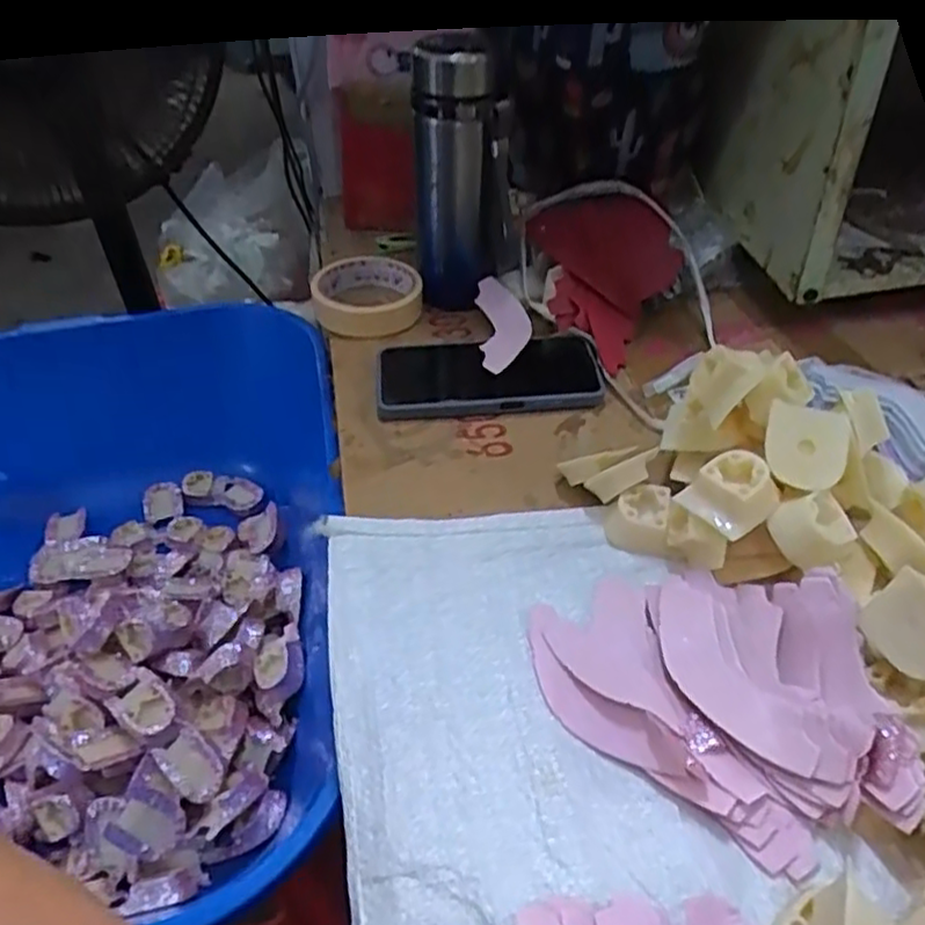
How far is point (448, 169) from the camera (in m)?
0.581
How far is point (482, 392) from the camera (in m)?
0.566
